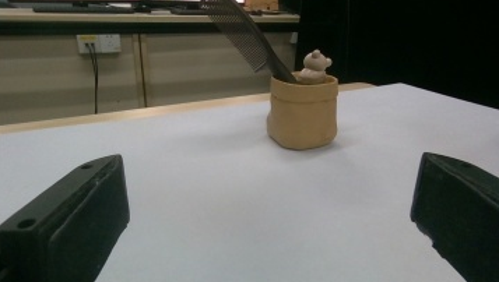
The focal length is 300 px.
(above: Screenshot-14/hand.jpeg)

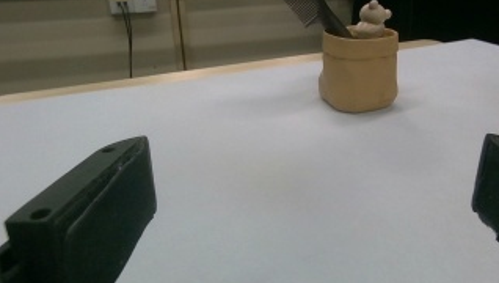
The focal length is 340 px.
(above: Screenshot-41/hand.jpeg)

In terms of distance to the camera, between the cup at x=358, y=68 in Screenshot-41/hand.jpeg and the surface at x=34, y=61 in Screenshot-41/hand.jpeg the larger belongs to the surface at x=34, y=61 in Screenshot-41/hand.jpeg.
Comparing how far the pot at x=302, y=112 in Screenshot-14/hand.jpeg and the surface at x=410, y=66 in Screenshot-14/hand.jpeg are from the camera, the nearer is the pot at x=302, y=112 in Screenshot-14/hand.jpeg.
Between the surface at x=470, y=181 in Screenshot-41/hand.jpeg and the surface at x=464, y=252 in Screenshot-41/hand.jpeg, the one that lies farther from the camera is the surface at x=470, y=181 in Screenshot-41/hand.jpeg.
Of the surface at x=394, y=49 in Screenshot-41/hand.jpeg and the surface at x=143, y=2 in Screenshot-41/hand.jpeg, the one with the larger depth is the surface at x=143, y=2 in Screenshot-41/hand.jpeg.
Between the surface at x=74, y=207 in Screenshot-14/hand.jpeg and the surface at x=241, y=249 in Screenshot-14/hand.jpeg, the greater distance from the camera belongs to the surface at x=241, y=249 in Screenshot-14/hand.jpeg.
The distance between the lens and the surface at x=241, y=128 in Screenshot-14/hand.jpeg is 40.1 centimeters.
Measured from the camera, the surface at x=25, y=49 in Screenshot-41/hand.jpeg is 129.4 centimeters away.
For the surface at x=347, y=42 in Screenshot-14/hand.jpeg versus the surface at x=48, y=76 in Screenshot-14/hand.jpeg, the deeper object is the surface at x=347, y=42 in Screenshot-14/hand.jpeg.
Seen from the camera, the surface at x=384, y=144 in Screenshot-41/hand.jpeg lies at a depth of 29.3 centimeters.
